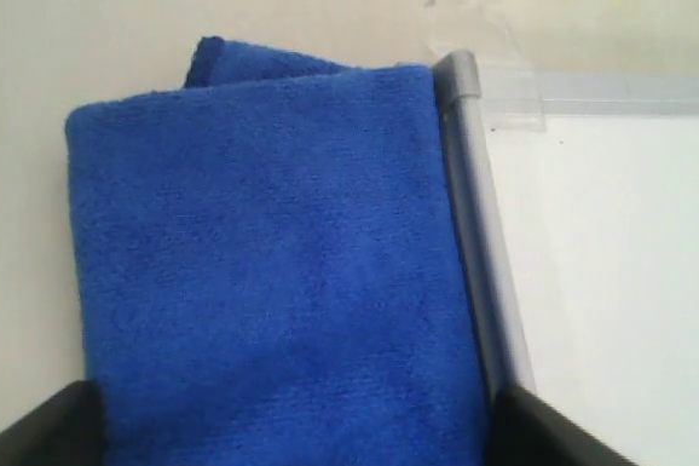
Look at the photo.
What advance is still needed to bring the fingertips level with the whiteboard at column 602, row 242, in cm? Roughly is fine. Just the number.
6
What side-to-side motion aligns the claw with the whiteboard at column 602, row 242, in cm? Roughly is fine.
right 9
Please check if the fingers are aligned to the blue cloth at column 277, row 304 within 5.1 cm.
yes
